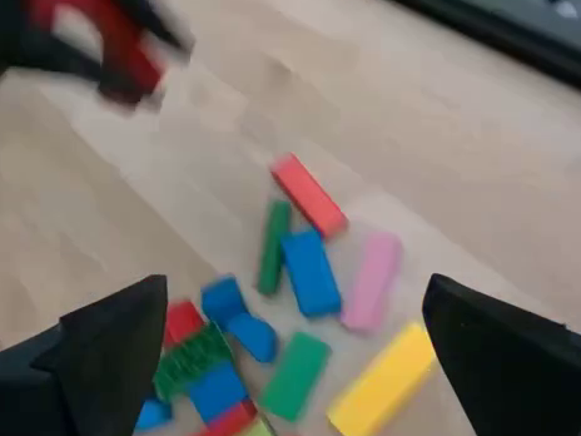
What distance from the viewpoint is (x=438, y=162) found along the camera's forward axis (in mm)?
339

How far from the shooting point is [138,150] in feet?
1.308

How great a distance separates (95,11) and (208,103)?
0.782ft

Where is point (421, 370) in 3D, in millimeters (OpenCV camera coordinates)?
(88, 103, 278)

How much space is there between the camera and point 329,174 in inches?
13.87

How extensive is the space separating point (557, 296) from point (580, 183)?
88 millimetres

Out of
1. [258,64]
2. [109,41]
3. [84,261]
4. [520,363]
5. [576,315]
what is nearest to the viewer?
[520,363]

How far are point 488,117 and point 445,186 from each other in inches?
2.81

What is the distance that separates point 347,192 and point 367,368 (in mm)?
140

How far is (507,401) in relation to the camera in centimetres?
7.8

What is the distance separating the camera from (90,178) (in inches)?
15.71

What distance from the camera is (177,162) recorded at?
38.6 cm

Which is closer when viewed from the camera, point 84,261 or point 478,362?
point 478,362

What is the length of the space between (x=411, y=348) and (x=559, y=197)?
160mm

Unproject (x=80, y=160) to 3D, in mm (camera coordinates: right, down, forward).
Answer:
(-221, -60, 409)

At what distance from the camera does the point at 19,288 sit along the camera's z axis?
372 millimetres

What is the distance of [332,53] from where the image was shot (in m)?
0.393

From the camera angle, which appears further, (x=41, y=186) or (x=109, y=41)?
(x=41, y=186)

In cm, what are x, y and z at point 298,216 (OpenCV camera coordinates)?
(0.6, -0.2, 34.5)

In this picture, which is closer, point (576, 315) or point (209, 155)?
point (576, 315)

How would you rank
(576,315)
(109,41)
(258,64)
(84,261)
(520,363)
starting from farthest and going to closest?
(258,64) → (84,261) → (576,315) → (109,41) → (520,363)

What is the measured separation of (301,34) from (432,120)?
6.33 inches

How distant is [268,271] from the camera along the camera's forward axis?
31.0 centimetres
